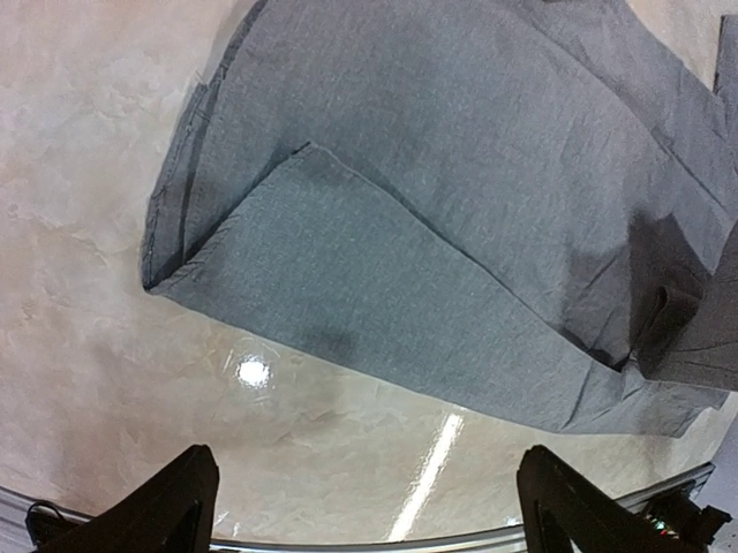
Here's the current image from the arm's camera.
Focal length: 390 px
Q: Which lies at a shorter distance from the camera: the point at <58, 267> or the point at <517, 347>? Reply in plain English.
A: Between the point at <517, 347> and the point at <58, 267>, the nearer to the camera turns out to be the point at <58, 267>.
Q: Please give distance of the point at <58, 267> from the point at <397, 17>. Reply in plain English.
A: The estimated distance from the point at <397, 17> to the point at <58, 267> is 23.2cm.
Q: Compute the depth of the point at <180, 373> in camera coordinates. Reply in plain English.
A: Seen from the camera, the point at <180, 373> lies at a depth of 20.4cm.
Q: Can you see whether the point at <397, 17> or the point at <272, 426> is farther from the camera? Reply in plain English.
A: Of the point at <397, 17> and the point at <272, 426>, the camera is farther from the point at <272, 426>.
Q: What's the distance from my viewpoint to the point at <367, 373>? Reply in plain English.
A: Measured from the camera, the point at <367, 373> is 22.8cm away.
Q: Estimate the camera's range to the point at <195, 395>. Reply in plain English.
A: The estimated depth of the point at <195, 395> from the camera is 20.9cm.
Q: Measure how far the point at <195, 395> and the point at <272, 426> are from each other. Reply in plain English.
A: The 3D distance between the point at <195, 395> and the point at <272, 426> comes to 5.2cm.
